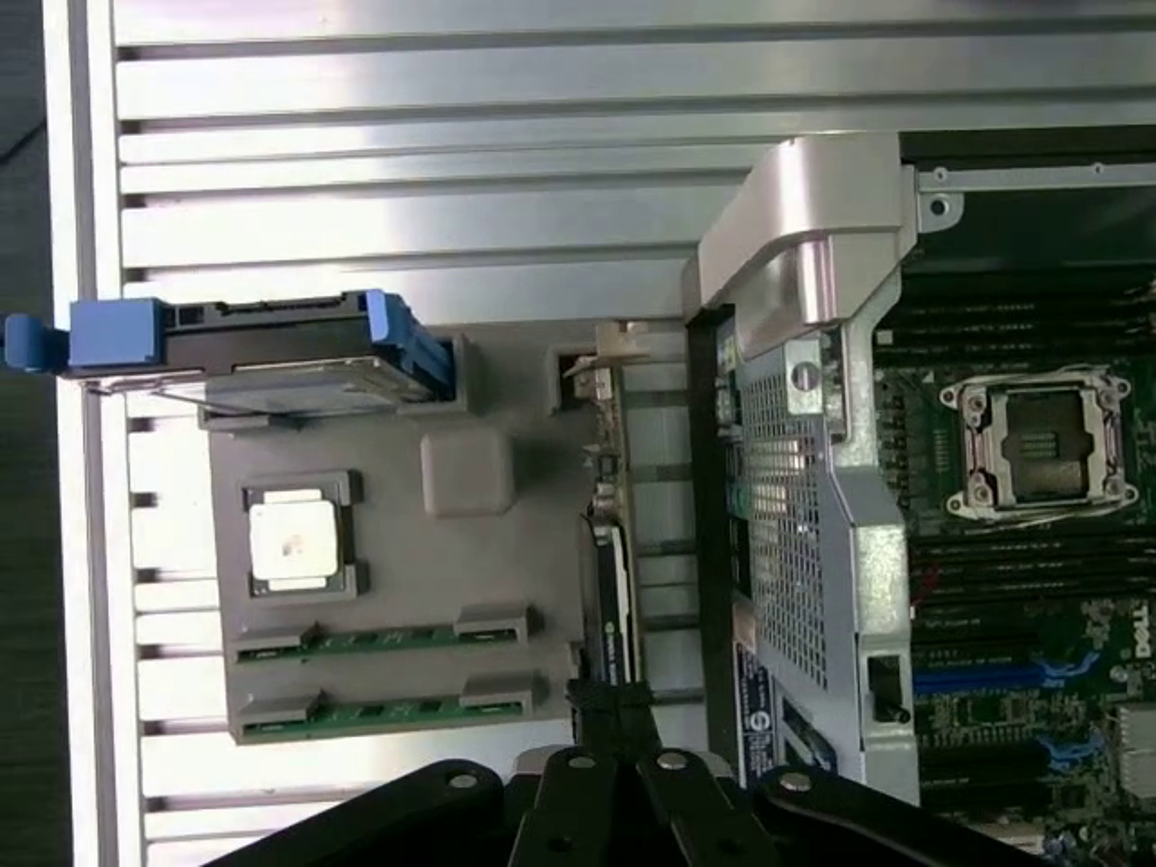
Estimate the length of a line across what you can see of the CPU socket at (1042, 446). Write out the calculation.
Real size ~ 8.2 cm
Edges: (965, 452), (1120, 441)
Apparent size = sqrt((1120 - 965)**2 + (452 - 441)**2) = 155 px
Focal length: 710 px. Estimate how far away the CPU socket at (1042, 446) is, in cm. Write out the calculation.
Depth = focal length * real size / apparent size = 710 * 8.2 / 155 = 37.6 cm
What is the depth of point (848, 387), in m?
0.23
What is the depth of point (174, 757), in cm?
36.9
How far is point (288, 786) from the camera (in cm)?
37.0
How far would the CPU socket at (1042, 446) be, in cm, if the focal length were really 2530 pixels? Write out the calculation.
Depth = focal length * real size / apparent size = 2530 * 8.2 / 155 = 133.8 cm
